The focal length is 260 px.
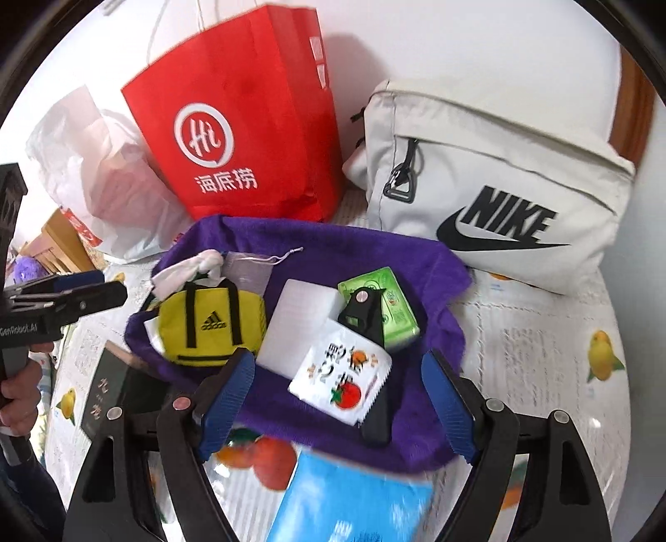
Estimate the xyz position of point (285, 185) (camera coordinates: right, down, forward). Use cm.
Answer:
(-5.8, -10.7, 26.2)

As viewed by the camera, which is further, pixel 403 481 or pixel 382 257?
pixel 382 257

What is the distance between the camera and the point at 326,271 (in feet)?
0.916

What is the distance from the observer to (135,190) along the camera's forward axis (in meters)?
0.274

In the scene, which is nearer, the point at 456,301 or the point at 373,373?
the point at 373,373

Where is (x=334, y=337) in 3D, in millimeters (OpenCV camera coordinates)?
(-3, 41, 196)

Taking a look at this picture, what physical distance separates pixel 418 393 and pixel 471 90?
27.2cm

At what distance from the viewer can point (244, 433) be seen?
194mm

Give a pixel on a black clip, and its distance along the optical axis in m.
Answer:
[366,321], 0.212 m

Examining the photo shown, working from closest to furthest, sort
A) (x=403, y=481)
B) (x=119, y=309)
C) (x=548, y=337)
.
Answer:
(x=403, y=481), (x=548, y=337), (x=119, y=309)

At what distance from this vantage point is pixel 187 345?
205mm

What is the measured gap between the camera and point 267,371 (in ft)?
0.729

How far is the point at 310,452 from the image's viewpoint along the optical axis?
0.445 ft

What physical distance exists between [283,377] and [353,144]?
303 mm

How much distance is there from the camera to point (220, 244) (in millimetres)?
314

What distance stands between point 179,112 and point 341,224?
0.822 ft

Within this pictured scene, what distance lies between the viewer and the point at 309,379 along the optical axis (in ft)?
0.603

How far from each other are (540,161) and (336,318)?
24.0 centimetres

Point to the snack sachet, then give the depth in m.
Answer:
[341,377], 0.183 m
